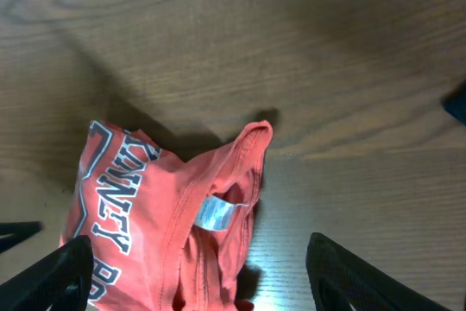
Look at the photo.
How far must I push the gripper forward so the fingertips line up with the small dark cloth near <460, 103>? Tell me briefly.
Looks like 0.163 m.
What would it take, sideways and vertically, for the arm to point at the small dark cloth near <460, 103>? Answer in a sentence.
Translate 0.222 m to the right and 0.013 m up.
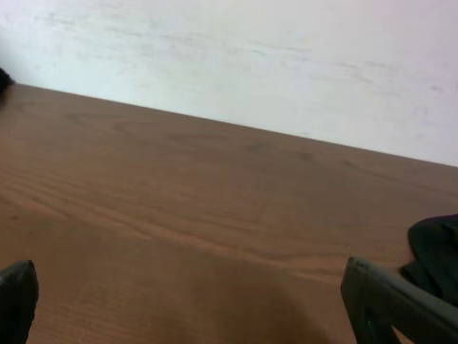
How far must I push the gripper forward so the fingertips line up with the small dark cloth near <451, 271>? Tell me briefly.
Looks like 0.179 m.
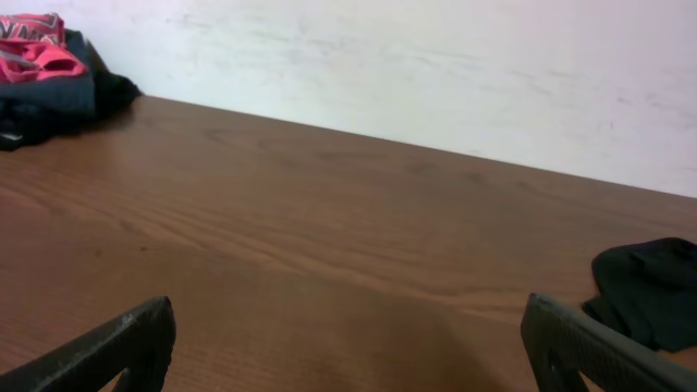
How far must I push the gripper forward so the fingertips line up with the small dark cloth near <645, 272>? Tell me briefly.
Looks like 0.221 m.
